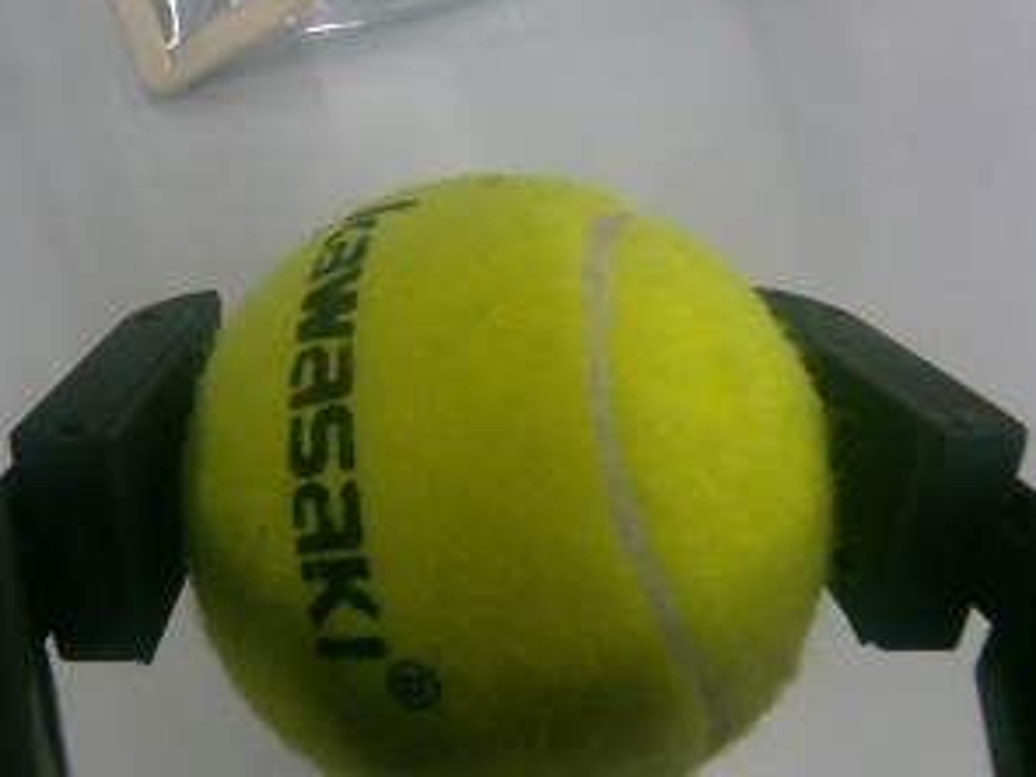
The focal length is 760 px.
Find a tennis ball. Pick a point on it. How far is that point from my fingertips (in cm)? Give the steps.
Where the fingertips would meet: at (485, 400), depth ≈ 11.2 cm
Tennis ball: at (505, 512), depth ≈ 6.2 cm
Ahead = object depth - fingertip depth = 6.2 - 11.2 = -5.0 cm
Right of the fingertips ≈ -0.2 cm
Down from the fingertips ≈ 0.6 cm
Total distance = √(ahead² + right² + down²) = √((-5.0)² + (-0.2)² + 0.6²) = 5.0 cm
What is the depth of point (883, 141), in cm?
22.0
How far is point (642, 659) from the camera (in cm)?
6.2
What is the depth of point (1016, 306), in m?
0.217
